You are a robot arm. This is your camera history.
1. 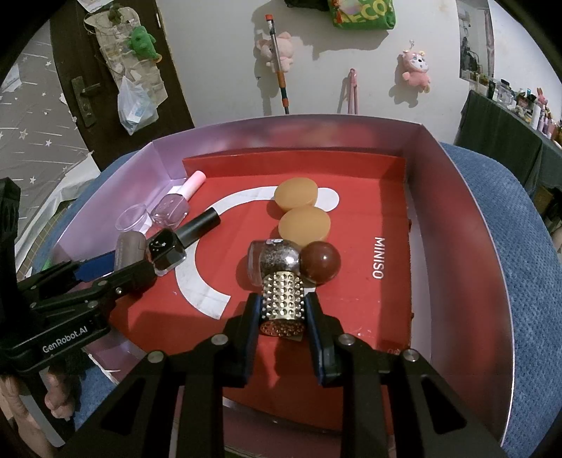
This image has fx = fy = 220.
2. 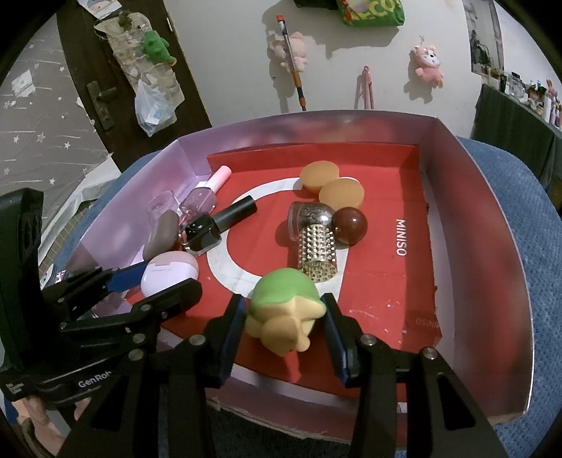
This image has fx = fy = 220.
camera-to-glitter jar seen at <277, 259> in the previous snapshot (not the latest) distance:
5 inches.
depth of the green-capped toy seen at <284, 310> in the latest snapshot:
4 inches.
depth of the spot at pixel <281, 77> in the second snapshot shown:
39 inches.
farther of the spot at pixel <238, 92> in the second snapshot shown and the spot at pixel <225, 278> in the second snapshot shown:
The spot at pixel <238, 92> in the second snapshot shown.
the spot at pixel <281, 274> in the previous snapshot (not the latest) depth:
5 inches.
